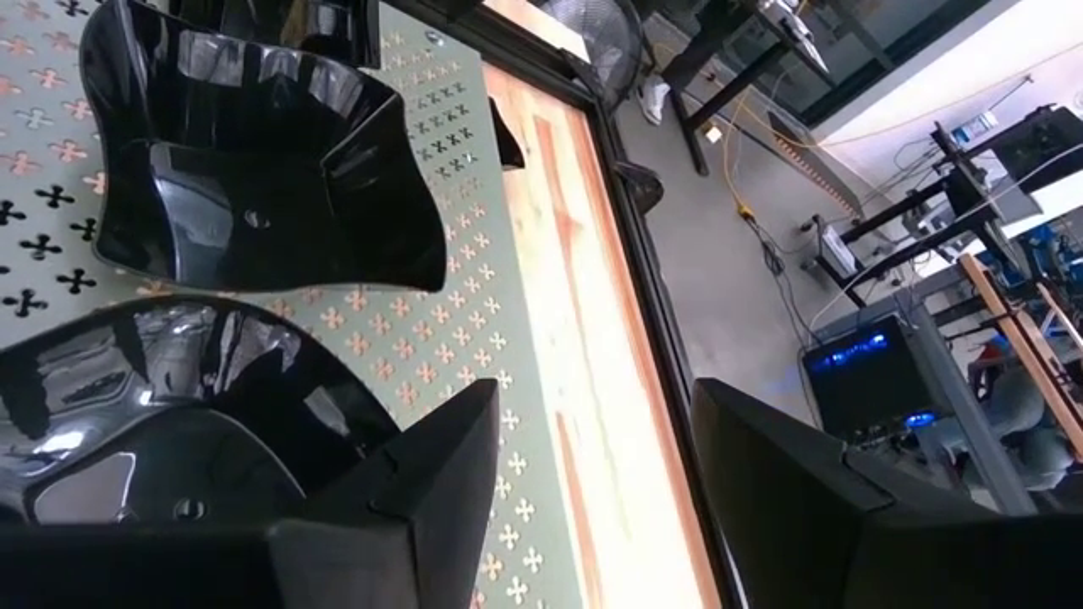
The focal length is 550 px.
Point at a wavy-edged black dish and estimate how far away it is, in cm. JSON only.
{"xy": [254, 170], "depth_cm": 17.7}
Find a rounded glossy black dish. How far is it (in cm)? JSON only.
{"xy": [161, 423], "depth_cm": 12.6}
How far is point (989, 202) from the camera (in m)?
2.992
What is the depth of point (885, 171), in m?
4.961
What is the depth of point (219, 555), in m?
0.035
